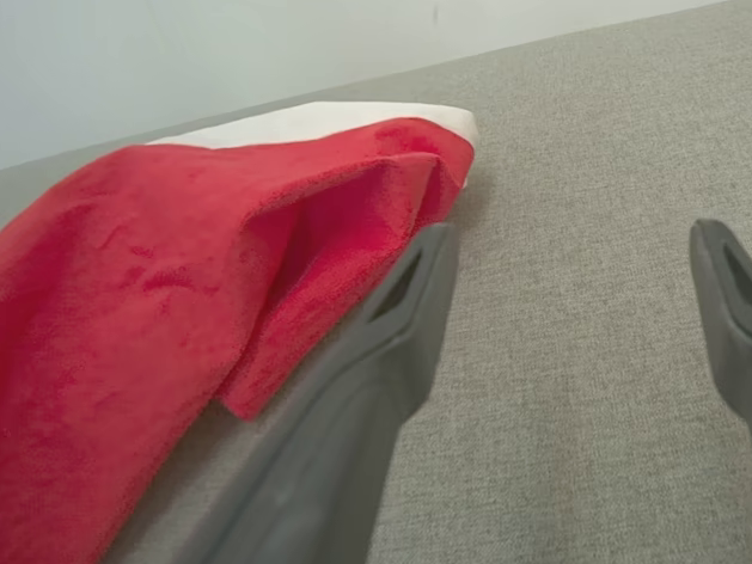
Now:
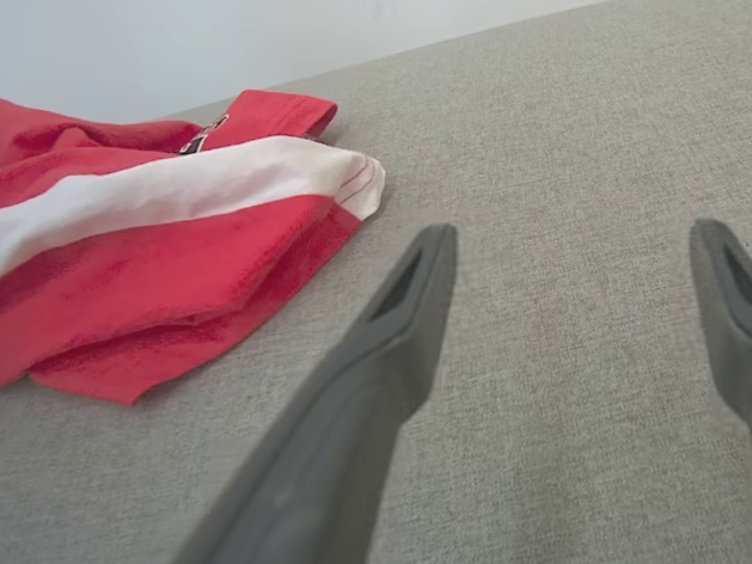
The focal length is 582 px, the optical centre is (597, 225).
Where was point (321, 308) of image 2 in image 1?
hidden
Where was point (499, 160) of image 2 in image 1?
[564, 166]
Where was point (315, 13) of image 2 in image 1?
[375, 18]
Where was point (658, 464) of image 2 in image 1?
[726, 464]
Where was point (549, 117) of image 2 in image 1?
[612, 127]
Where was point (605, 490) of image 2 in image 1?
[675, 486]
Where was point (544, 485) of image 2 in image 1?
[615, 478]
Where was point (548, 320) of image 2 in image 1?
[616, 321]
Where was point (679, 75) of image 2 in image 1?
[740, 90]
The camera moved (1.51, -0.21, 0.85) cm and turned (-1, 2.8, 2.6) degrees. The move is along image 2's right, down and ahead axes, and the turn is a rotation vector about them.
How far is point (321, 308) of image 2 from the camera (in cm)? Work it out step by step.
In image 1: hidden, so can't triangulate
Depth by eye ≈ 22.0 cm
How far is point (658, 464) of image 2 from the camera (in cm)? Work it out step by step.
In image 1: (726, 464)
Lens distortion: small
Corrected for the turn = (726, 464) rotated by (1, -2.8, -2.6) degrees = (706, 445)
Parallax in x = 706 - 658 = 48 px
Pixels from centre = 706 - 597 = 109 px
Depth = (focal length · move right - pixels from centre · move ahead) / parallax = (582 · 1.51 - 109 · 0.85) / 48 = (878.82 - 92.65) / 48 = 786.17 / 48 = 16.4 cm
